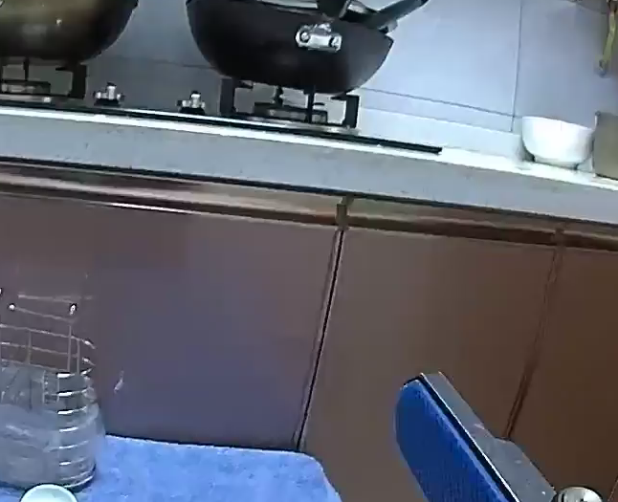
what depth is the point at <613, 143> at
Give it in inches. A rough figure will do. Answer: approximately 39 in
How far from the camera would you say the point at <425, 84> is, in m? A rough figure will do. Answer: approximately 1.16 m
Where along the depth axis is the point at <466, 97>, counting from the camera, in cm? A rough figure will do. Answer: approximately 119 cm
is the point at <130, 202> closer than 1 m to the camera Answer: yes
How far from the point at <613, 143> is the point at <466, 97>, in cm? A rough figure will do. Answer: approximately 34 cm
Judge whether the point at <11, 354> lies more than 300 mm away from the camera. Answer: yes
